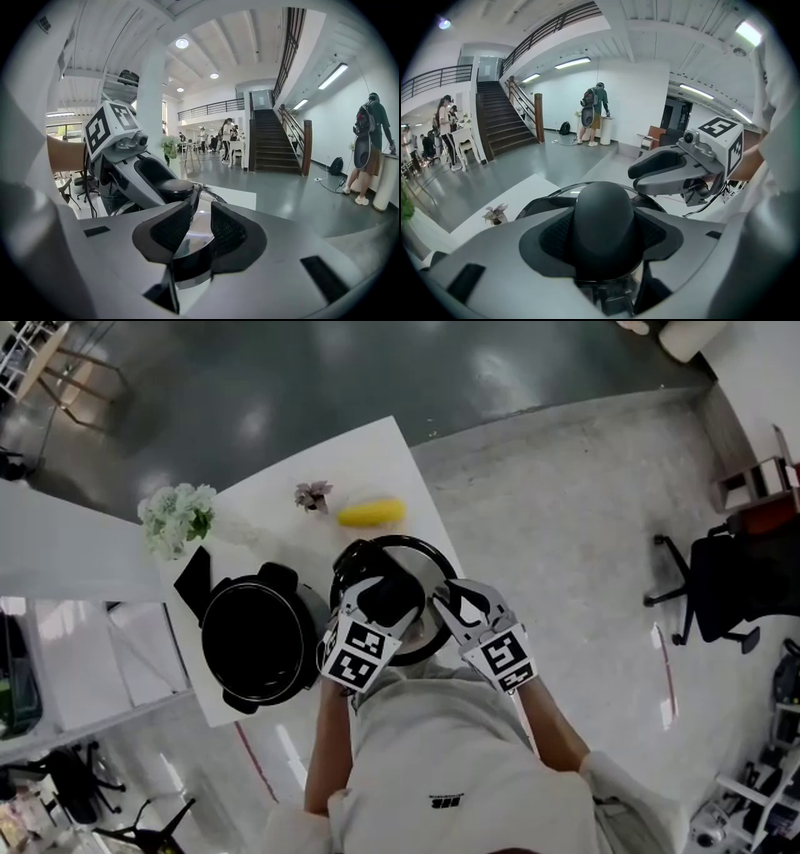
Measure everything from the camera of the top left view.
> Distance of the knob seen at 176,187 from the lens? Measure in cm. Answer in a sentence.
From the lens, the knob seen at 176,187 is about 14.2 cm away.
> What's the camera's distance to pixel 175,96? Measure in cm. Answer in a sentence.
In camera coordinates, pixel 175,96 has a depth of 673.8 cm.
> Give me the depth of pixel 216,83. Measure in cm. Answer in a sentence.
In camera coordinates, pixel 216,83 has a depth of 595.2 cm.
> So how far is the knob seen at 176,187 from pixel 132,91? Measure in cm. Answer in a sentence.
The 3D distance between the knob seen at 176,187 and pixel 132,91 comes to 168.0 cm.
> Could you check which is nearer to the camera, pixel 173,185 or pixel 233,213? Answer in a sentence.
Looking at pixel 173,185 and pixel 233,213, what sits nearer the lens is pixel 233,213.
